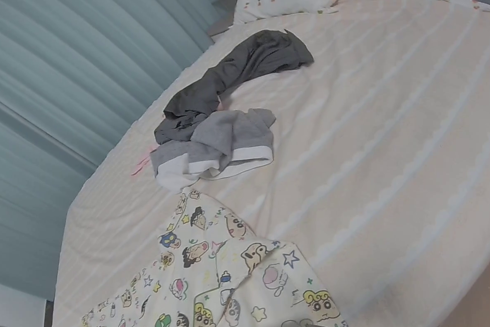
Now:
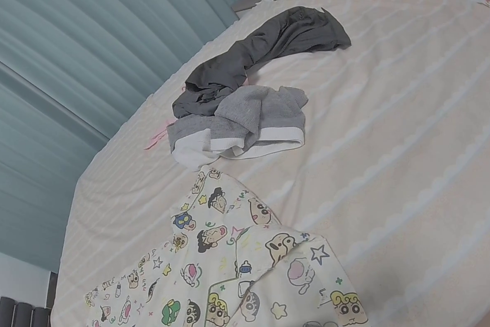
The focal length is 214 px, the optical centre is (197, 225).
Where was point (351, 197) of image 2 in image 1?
[317, 204]
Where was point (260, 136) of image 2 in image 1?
[233, 157]
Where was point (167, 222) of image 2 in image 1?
[154, 242]
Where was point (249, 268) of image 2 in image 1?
[228, 277]
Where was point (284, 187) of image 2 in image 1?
[257, 201]
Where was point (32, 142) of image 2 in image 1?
[23, 172]
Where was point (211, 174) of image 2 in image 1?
[191, 195]
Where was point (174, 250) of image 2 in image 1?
[162, 267]
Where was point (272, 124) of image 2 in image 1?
[243, 144]
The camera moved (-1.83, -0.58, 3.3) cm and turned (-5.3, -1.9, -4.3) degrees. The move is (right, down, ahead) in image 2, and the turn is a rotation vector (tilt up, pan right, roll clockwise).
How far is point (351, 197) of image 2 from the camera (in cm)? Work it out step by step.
In image 1: (317, 204)
Lens distortion: too large to triangulate
Depth: about 25.2 cm
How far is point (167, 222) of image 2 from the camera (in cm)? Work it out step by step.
In image 1: (154, 242)
Lens distortion: small
With the camera's turn undone = (154, 242) rotated by (5.3, 1.9, 4.3) degrees = (161, 219)
Disparity in x = 161 - 167 = -6 px, too small to triangulate
Depth: about 49.2 cm
